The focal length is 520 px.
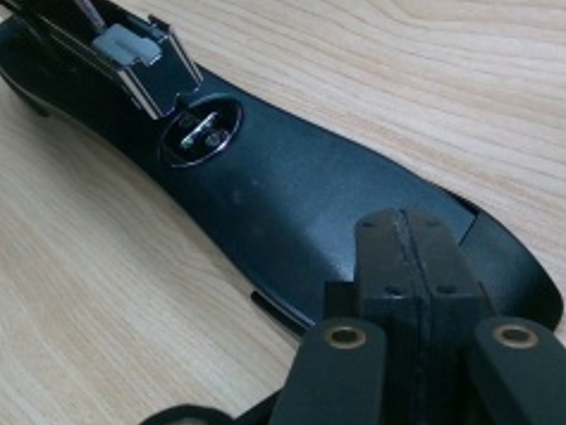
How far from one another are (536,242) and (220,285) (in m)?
0.081

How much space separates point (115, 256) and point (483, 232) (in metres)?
0.107

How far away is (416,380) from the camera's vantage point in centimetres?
7.2

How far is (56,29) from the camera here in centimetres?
16.0

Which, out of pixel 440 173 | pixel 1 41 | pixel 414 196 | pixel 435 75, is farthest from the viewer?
pixel 1 41

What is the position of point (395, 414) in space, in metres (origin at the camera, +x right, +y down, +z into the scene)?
(0.016, 0.029, 0.073)

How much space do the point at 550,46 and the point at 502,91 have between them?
2.3cm

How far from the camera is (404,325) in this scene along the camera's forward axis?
7.1 cm

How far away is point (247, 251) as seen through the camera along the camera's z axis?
13.5cm

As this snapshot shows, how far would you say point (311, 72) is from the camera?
17.7 cm

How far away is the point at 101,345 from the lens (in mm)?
144

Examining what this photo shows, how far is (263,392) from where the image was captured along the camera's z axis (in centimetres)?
11.9

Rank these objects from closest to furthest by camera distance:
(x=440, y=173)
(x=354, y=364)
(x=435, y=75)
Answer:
(x=354, y=364) < (x=440, y=173) < (x=435, y=75)

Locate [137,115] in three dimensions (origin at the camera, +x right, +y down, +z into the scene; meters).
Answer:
(-0.043, -0.029, 0.163)

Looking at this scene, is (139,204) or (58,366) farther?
(139,204)

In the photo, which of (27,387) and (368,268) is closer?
(368,268)

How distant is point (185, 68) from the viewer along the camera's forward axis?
0.471 feet

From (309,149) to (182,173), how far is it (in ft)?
0.126

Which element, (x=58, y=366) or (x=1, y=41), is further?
(x=1, y=41)

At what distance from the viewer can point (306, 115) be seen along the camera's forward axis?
0.166m

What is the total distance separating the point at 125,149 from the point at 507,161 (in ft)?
0.363

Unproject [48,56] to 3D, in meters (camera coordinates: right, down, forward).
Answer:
(-0.078, -0.053, 0.187)

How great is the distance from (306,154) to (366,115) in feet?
0.109
